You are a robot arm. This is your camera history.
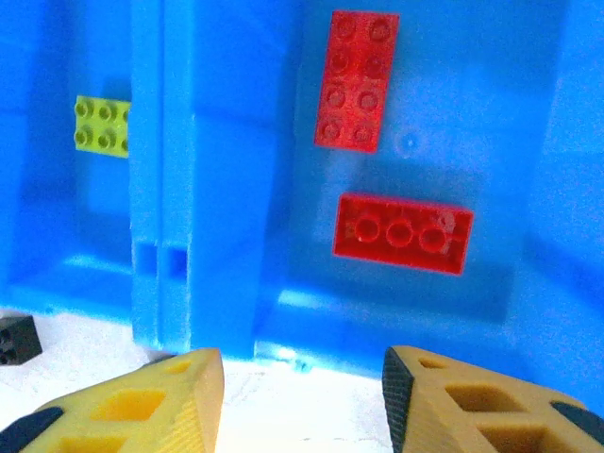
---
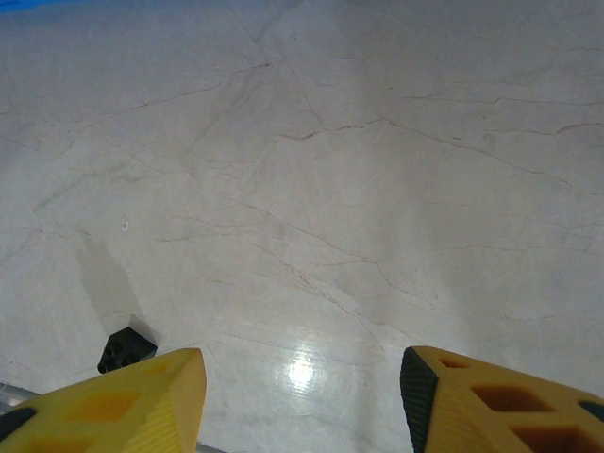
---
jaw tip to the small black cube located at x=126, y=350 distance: 229 mm
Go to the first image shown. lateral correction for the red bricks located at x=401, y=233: 50 mm to the right
